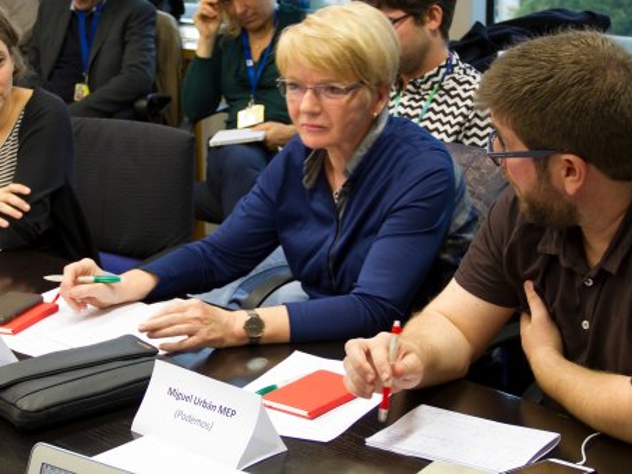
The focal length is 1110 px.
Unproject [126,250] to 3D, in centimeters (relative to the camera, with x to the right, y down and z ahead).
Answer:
(-56, 4, 329)

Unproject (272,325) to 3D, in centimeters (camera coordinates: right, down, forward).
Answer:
(-8, 17, 209)

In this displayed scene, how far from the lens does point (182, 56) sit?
531 cm

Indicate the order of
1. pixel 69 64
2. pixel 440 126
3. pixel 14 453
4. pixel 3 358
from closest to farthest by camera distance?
pixel 14 453 < pixel 3 358 < pixel 440 126 < pixel 69 64

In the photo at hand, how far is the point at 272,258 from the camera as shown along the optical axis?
294cm

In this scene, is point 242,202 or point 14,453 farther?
point 242,202

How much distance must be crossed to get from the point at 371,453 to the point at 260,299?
109 centimetres

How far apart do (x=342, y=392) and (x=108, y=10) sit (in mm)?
3523

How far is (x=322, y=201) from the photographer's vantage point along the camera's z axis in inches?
97.8

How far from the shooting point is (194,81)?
4.58 metres

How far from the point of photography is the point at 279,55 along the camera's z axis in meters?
2.43

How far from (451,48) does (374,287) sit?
185 centimetres

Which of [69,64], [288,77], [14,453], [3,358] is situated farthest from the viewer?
[69,64]

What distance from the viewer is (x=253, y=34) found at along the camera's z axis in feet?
14.3

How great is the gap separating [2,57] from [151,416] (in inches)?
63.2

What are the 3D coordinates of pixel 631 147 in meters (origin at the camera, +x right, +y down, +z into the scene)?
(0.49, -0.14, 1.77)

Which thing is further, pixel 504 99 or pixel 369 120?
pixel 369 120

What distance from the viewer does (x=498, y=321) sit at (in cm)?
209

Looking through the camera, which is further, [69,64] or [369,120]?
[69,64]

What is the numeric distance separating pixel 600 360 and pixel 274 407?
22.6 inches

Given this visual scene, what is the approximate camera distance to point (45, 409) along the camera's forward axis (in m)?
1.70

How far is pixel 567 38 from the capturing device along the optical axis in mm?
1825

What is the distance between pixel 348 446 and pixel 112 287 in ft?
2.66
